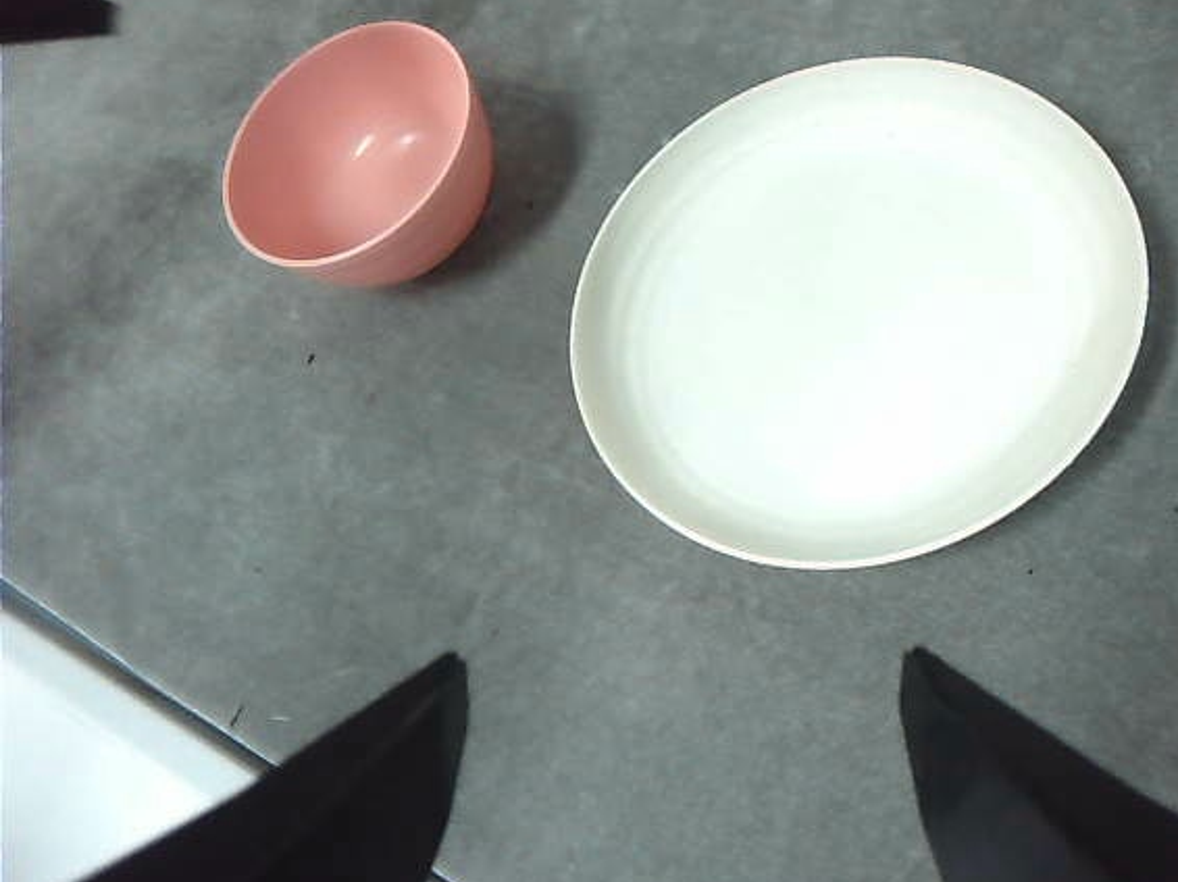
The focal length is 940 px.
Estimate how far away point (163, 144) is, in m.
0.524
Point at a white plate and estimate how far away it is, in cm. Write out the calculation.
Pixel: (862, 298)
Opposite edges: (595, 444), (1120, 182)
Apparent span = √((1120 − 595)² + (444 − 182)²) = 587 px
Real span ≈ 20.1 cm
Depth = focal length × real span / apparent span = 940 × 20.1 / 587 = 32.2 cm
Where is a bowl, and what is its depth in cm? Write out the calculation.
Pixel: (359, 159)
Opposite edges: (229, 152), (492, 152)
Apparent span = 492 − 229 = 263 px
Real span ≈ 12.0 cm
Depth = focal length × real span / apparent span = 940 × 12.0 / 263 = 42.9 cm
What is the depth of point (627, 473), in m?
0.340
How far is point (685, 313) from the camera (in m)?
0.371
